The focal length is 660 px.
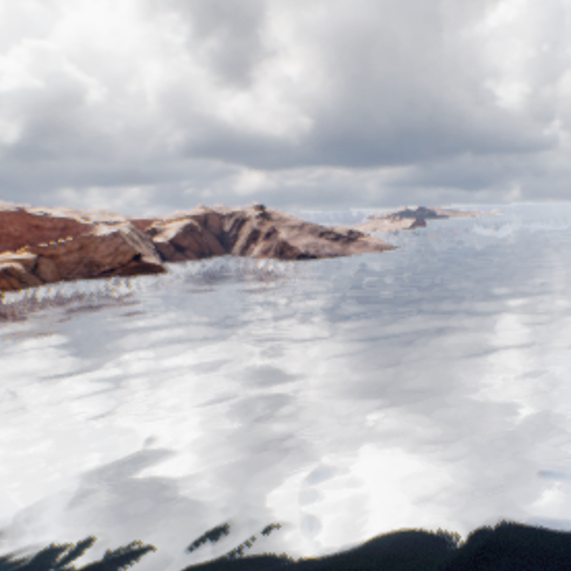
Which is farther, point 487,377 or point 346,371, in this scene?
point 346,371

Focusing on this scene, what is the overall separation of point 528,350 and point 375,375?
12.9 meters

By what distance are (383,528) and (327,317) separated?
46.3 metres

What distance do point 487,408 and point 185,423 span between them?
17.5 meters

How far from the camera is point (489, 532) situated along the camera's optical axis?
22453mm

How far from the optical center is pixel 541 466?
27766mm

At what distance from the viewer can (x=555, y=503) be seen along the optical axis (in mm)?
24121

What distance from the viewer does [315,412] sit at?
3871 centimetres

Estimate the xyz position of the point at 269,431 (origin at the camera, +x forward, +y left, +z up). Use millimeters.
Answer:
(36264, 817, -8009)

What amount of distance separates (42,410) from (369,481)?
24.6 m

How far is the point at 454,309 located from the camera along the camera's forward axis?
228 feet

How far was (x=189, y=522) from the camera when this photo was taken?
26288mm

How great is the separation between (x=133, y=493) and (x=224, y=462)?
4543 millimetres

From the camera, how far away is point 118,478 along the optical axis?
1245 inches

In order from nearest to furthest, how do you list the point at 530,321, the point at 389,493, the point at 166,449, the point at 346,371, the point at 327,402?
1. the point at 389,493
2. the point at 166,449
3. the point at 327,402
4. the point at 346,371
5. the point at 530,321

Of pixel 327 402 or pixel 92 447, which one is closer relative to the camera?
pixel 92 447

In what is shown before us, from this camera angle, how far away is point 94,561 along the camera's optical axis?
79.0 feet

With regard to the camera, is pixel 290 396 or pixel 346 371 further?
pixel 346 371

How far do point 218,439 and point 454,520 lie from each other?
1561 centimetres

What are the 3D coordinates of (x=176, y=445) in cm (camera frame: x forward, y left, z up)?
(3543, 560, -849)

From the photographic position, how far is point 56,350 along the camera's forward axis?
63.1 meters

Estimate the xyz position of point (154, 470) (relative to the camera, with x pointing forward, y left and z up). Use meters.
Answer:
(32.26, 6.19, -8.92)

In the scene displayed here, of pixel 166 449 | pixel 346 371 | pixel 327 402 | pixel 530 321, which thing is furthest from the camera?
pixel 530 321
